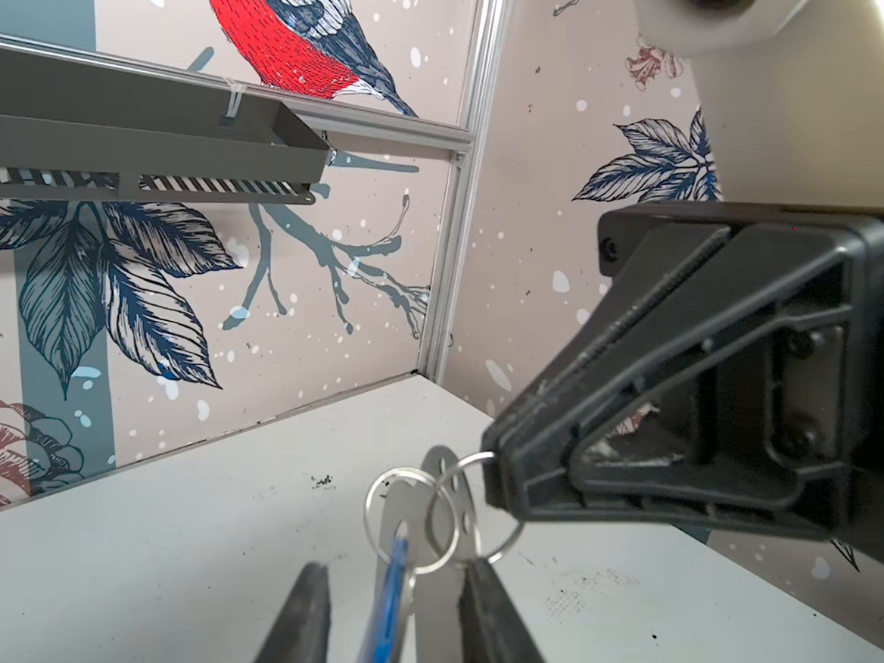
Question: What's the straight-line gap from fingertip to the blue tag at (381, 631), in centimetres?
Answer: 0.8 centimetres

